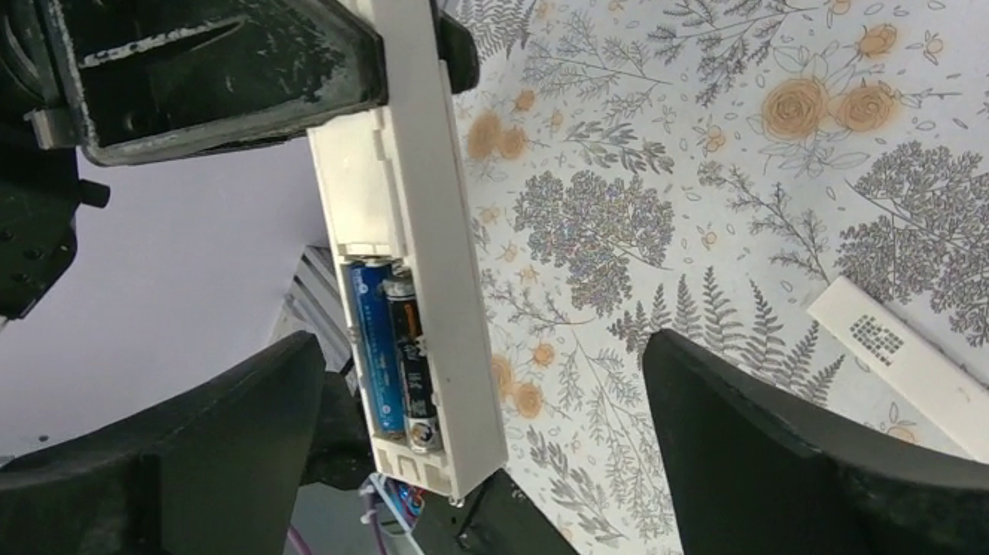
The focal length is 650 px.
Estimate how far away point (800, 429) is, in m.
0.09
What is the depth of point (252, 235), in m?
0.76
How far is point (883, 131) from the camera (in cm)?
35.7
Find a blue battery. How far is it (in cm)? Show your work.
Position in the image: (367, 271)
Edge pixels: (368, 260), (385, 434)
Size in the image = sqrt((385 - 368)^2 + (434 - 260)^2) = 175 px
Actual size ≈ 4.2 cm
Depth = focal length * actual size / size in the image = 650 * 4.2 / 175 = 15.6 cm
